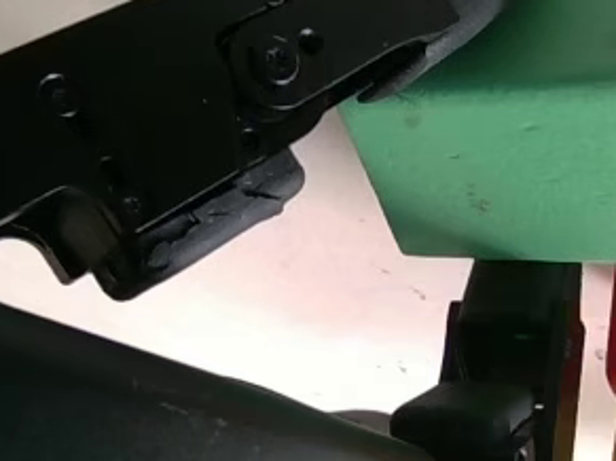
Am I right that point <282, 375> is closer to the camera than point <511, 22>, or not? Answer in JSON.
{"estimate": false}
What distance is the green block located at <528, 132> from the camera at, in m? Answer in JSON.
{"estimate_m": 0.124}
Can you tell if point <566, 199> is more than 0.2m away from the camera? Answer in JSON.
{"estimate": false}
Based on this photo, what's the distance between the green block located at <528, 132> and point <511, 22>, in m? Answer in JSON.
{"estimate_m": 0.018}
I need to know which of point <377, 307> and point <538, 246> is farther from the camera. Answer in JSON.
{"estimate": "point <377, 307>"}
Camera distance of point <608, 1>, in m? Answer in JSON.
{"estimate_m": 0.125}
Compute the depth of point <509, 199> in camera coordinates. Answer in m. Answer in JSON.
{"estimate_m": 0.139}
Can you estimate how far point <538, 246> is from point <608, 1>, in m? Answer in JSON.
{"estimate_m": 0.044}
